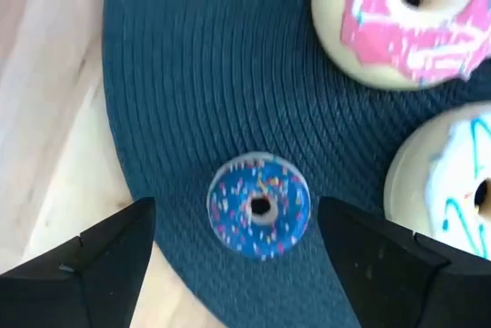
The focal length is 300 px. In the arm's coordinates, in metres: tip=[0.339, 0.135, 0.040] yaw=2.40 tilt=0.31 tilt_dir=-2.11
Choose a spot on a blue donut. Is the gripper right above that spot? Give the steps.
Blue donut: at (258, 205)
Going straight down, the gripper lands at: (241, 199)
Error right in the picture ≈ 0.008 m
Error up in the picture ≈ -0.003 m
Picture right, in the arm's axes = (cos(yaw), sin(yaw)) = (cos(2.40), sin(2.40)) = (-0.737, 0.675)
Picture up, in the arm's axes = (-sin(yaw), cos(yaw)) = (-0.675, -0.737)
Move = error right × picture right + error up × picture up = 0.008 × (-0.737, 0.675) + (-0.003) × (-0.675, -0.737) = (-0.004, 0.008) m
Target = tip + move = (0.339, 0.135) + (-0.004, 0.008) = (0.335, 0.143) m
Length of the move = √((-0.004)² + 0.008²) = 0.009 m
Lined up (within 0.02 m)? 0.009 < 0.02, so yes
